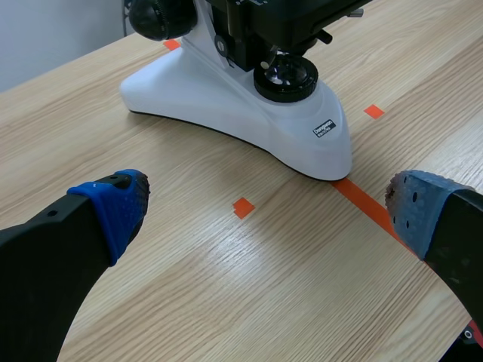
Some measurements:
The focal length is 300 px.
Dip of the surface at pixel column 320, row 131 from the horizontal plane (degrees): 21 degrees
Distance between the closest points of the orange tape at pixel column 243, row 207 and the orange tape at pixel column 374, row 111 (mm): 197 mm
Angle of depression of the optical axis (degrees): 56 degrees
